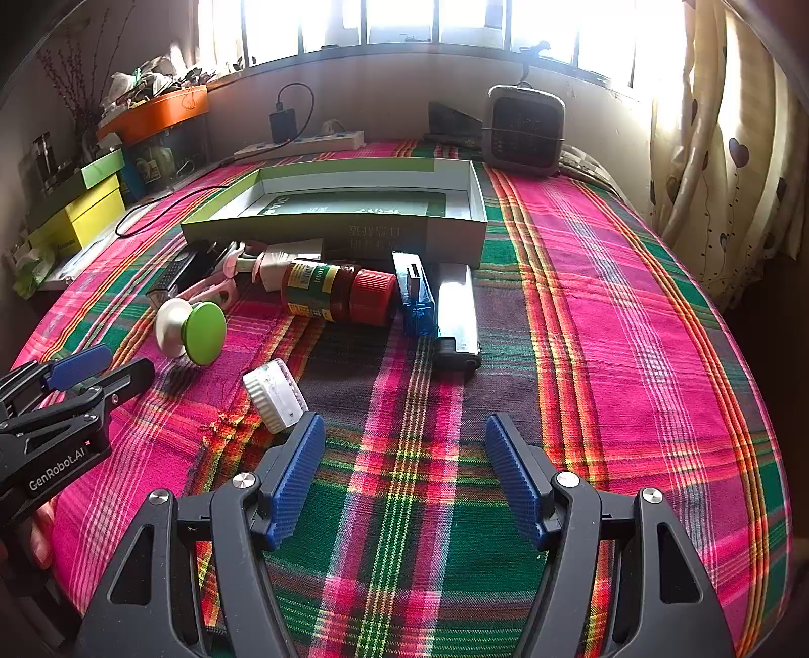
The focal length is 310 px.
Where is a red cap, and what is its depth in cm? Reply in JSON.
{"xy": [372, 291], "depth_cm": 14.7}
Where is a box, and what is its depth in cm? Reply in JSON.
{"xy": [363, 218], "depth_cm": 18.5}
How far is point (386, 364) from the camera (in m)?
0.147
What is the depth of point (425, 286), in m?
0.155
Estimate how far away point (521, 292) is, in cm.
18.4
